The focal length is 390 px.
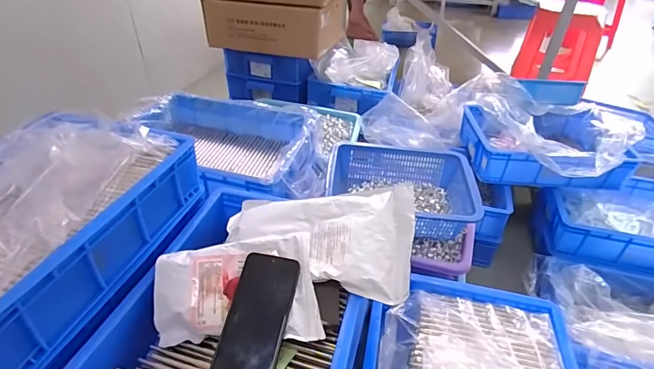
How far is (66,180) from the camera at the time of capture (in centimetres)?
50.6

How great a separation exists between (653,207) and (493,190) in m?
0.437

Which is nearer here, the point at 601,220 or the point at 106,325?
the point at 106,325

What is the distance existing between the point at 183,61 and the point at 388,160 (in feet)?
4.162

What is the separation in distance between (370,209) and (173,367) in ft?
1.106

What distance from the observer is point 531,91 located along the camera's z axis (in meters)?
1.175

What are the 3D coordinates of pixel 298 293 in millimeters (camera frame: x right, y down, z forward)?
(-38, 146, 523)

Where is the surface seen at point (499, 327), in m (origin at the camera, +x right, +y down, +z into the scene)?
(0.276, 0.228, 0.623)

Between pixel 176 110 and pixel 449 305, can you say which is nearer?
pixel 449 305

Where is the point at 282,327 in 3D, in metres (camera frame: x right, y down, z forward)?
(-0.057, 0.182, 0.497)

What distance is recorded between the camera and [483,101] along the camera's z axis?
1237 mm

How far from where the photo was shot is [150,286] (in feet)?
1.757

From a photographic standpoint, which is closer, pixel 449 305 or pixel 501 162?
pixel 449 305

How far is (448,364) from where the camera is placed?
1.835ft

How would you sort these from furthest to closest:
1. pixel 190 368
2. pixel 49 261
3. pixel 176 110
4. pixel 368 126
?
pixel 368 126, pixel 176 110, pixel 190 368, pixel 49 261

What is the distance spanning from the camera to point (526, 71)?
6.460 ft

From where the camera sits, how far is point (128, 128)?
2.083 feet

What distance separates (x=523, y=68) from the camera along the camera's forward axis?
200.6 centimetres

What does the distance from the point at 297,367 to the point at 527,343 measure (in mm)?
354

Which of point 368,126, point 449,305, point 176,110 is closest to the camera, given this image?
point 449,305

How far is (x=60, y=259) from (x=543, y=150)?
1.021m

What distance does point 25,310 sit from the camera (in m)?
0.410

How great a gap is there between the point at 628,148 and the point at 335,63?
89.6 centimetres
